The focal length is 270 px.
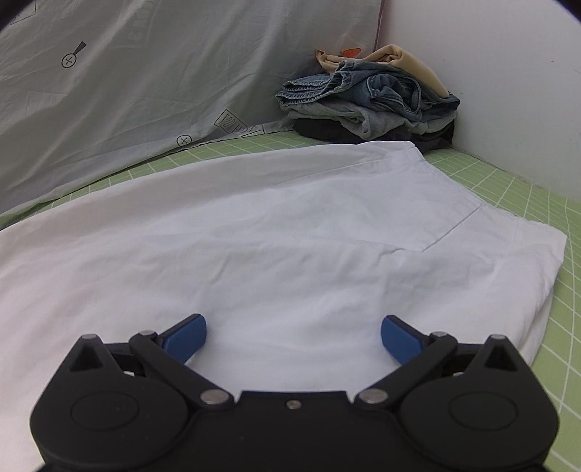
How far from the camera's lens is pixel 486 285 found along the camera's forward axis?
0.542ft

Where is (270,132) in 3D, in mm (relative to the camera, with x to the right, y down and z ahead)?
(-54, -246, 518)

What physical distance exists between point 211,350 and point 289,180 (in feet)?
0.669

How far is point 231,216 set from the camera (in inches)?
8.12

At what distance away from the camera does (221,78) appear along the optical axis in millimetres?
414

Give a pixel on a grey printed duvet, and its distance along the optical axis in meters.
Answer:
(127, 91), 0.339 meters

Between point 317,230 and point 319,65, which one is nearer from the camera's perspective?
point 317,230

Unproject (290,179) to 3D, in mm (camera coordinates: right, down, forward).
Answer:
(-7, -76, 279)

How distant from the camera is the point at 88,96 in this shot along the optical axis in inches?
11.67

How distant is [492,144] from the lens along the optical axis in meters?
0.455

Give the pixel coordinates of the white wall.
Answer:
(508, 73)

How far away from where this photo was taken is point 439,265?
0.175 m

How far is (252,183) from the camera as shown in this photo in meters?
0.265

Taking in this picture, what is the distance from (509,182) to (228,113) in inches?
22.03

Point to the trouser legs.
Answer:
[291, 236]

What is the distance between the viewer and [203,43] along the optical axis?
14.13 inches

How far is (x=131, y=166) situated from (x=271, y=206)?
13.33 inches

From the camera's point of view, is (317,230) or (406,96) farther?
(406,96)

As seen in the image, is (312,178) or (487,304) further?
(312,178)

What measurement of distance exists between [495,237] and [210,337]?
257 mm
